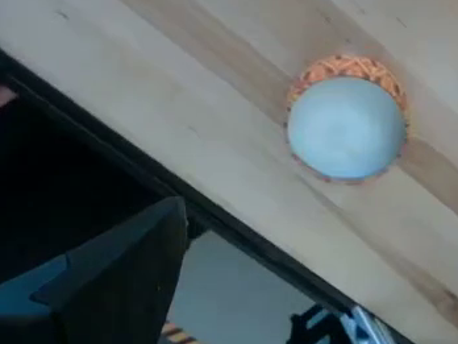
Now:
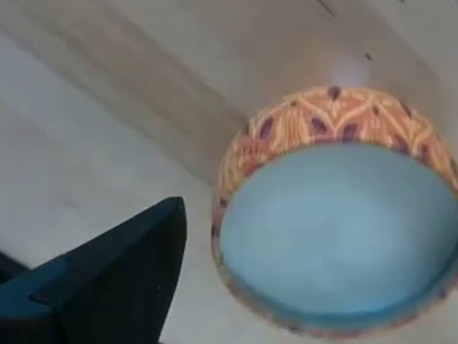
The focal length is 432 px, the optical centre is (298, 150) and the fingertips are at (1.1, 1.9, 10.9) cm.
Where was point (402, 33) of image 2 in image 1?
[365, 29]
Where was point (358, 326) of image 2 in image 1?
[352, 179]
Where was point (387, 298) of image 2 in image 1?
[367, 170]
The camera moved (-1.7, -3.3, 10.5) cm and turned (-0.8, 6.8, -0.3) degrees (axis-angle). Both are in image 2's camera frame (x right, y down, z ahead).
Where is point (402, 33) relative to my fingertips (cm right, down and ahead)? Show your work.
In image 1: (365, 29)
Lens distortion: small
Without the rotation = (365, 29) rotated by (0.8, -6.8, 0.3) degrees = (314, 24)
Shift in x = 314 - 402 = -88 px
Pixels from centre = 314 - 298 = 16 px
Depth = (focal length · move right - pixels from centre · move ahead) / shift = (432 · (-1.7) - 16 · 10.5) / (-88) = (-734.4 - 168) / (-88) = -902.4 / (-88) = 10.3 cm
Right of the camera = (x - centre x) · depth / focal length = (402 - 298) · 10.3 / 432 = 2.5 cm
Down from the camera = (y - centre y) · depth / focal length = (33 - 150) · 10.3 / 432 = -2.8 cm
Offset = (right, down, depth) - fingertips = (2.5, -2.8, 10.3) - (1.1, 1.9, 10.9) = (1.4, -4.7, -0.6) cm
Would the fingertips close on that exact spot? no
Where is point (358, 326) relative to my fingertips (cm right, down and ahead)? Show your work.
In image 1: (352, 179)
Lens distortion: small
Without the rotation = (352, 179) rotated by (0.8, -6.8, 0.3) degrees = (300, 173)
Shift in y = 173 - 326 = -153 px
Pixels from centre = 173 - 150 = 23 px
Depth = (focal length · move down - pixels from centre · move ahead) / shift = (432 · (-3.3) - 23 · 10.5) / (-153) = (-1425.6 - 241.5) / (-153) = -1667.1 / (-153) = 10.9 cm
Right of the camera = (x - centre x) · depth / focal length = (358 - 298) · 10.9 / 432 = 1.5 cm
Down from the camera = (y - centre y) · depth / focal length = (326 - 150) · 10.9 / 432 = 4.4 cm
Offset = (right, down, depth) - fingertips = (1.5, 4.4, 10.9) - (1.1, 1.9, 10.9) = (0.4, 2.5, 0.0) cm
Would the fingertips close on that exact spot? no
